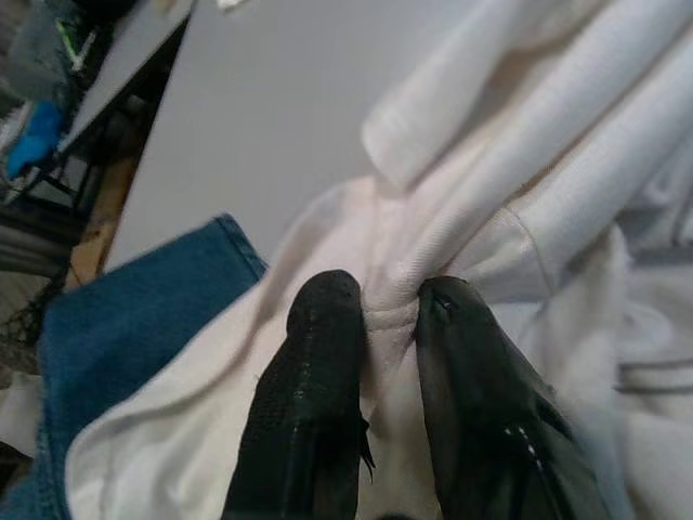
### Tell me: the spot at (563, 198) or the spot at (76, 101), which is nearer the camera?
the spot at (563, 198)

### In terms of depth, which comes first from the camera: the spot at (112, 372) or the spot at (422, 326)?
the spot at (422, 326)

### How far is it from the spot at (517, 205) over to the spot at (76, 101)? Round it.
52 in

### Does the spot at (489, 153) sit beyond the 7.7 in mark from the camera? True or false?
false

